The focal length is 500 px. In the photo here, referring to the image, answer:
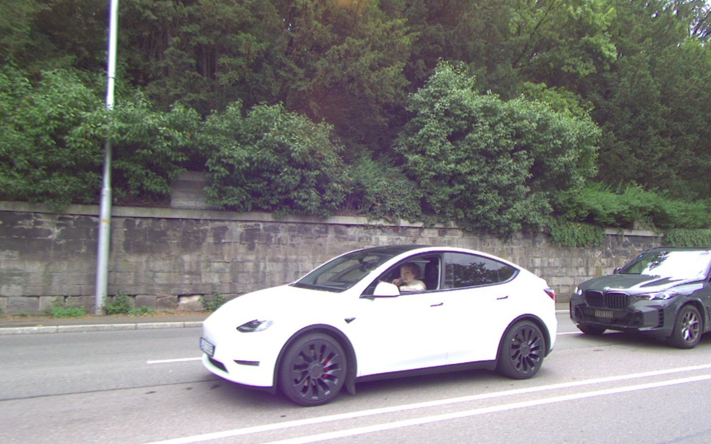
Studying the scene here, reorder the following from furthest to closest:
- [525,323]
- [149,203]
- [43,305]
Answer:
[149,203] > [43,305] > [525,323]

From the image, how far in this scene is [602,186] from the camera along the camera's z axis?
20.6 meters

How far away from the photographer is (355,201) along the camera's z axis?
14.0 metres

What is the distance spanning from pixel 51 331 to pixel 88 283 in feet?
6.46

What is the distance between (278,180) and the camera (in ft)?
39.1

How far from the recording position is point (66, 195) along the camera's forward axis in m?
10.2

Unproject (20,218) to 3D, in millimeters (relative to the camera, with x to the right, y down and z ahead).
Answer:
(-6856, -67, 9869)

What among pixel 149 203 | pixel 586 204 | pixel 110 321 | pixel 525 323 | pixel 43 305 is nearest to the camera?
pixel 525 323

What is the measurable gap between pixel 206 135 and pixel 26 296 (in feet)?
16.0

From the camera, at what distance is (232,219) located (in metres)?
12.0

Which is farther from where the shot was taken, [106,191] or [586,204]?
[586,204]

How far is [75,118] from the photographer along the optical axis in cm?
996

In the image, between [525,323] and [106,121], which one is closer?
[525,323]

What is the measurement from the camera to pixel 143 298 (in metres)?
10.8

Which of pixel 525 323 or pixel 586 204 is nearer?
pixel 525 323

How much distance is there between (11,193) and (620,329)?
41.5 ft

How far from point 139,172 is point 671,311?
1045 centimetres

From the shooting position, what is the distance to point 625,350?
26.9 ft

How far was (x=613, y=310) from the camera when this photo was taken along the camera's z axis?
909cm

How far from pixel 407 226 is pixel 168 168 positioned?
665cm

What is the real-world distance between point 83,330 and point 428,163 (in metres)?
9.47

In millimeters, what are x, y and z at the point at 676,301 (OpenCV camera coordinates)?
(5478, 1326, 8956)

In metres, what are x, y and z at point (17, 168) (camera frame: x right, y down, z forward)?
(-6.64, -1.01, 9.52)
